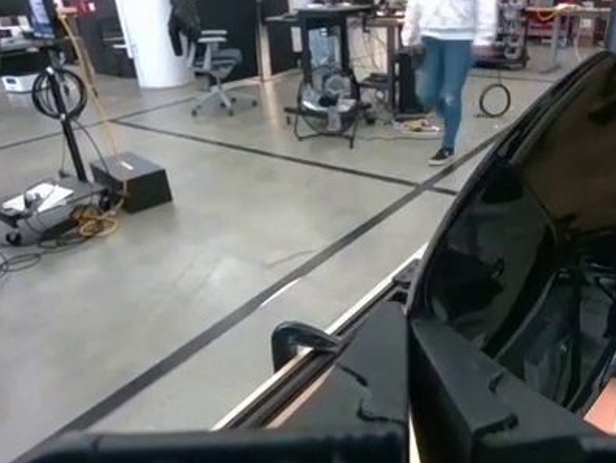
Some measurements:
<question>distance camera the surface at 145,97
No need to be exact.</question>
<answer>577 centimeters</answer>
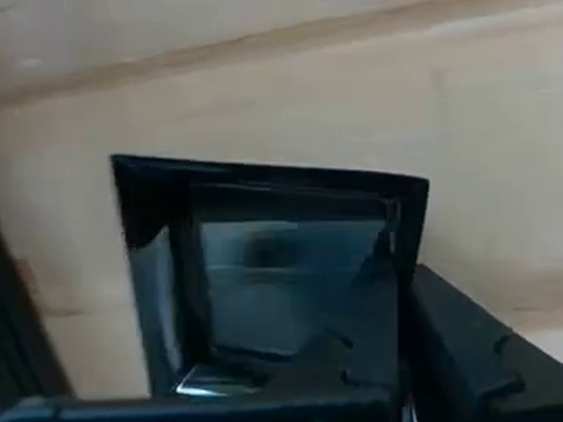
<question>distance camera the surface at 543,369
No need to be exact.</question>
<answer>6 centimeters</answer>
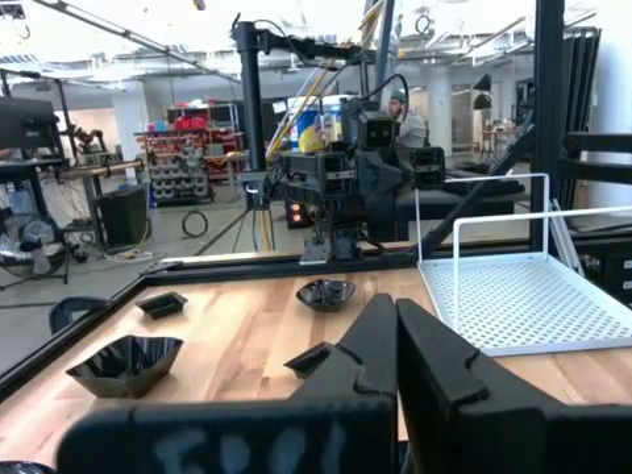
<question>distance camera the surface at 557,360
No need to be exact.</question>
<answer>37 centimeters</answer>
